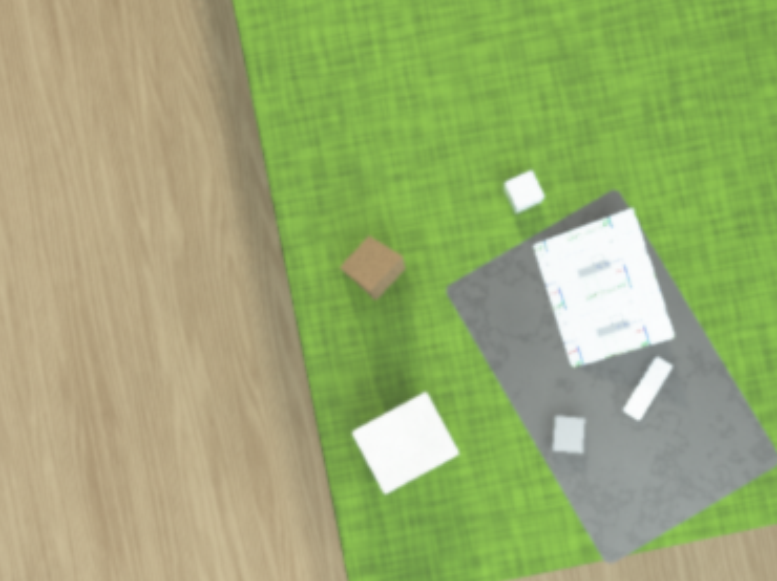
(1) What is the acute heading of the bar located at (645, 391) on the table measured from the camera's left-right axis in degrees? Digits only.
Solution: 58
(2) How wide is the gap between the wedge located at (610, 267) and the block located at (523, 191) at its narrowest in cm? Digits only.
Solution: 4
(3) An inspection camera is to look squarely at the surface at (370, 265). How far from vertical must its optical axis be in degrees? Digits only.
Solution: 63
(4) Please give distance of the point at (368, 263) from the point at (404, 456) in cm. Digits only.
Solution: 19
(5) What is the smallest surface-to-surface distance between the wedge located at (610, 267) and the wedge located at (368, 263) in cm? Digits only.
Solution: 13
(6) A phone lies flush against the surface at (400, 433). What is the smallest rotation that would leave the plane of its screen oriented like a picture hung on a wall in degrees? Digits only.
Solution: 90
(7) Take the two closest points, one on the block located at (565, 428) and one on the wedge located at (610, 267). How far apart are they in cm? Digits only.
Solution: 5
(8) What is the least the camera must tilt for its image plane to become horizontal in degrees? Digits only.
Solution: 6
